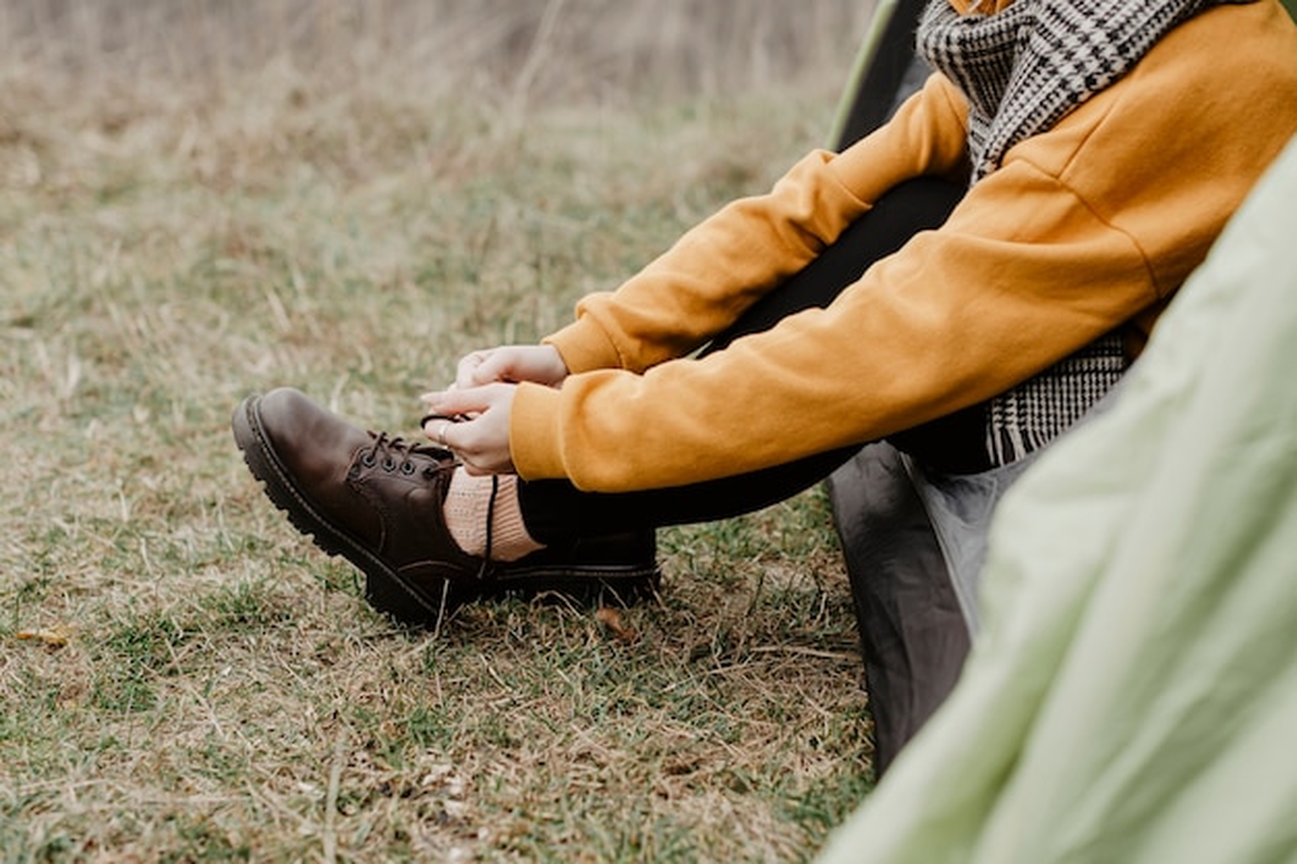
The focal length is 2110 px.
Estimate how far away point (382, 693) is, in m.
1.365
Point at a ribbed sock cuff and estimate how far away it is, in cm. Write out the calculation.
Position in the image: (477, 510)
Opposite edges: (450, 479), (523, 556)
Span in pixels = sqrt((523 - 450)**2 + (556 - 479)**2) = 106 px
Physical span ~ 7.0 cm
Depth = focal length * physical span / span in pixels = 2110 * 7.0 / 106 = 139.3 cm
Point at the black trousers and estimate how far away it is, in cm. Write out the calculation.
Position in the image: (792, 477)
Opposite edges: (539, 539), (962, 191)
Span in pixels = sqrt((962 - 539)**2 + (539 - 191)**2) = 548 px
Physical span ~ 35.8 cm
Depth = focal length * physical span / span in pixels = 2110 * 35.8 / 548 = 137.8 cm
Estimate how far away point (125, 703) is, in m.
1.366
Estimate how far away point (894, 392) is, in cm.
121.5
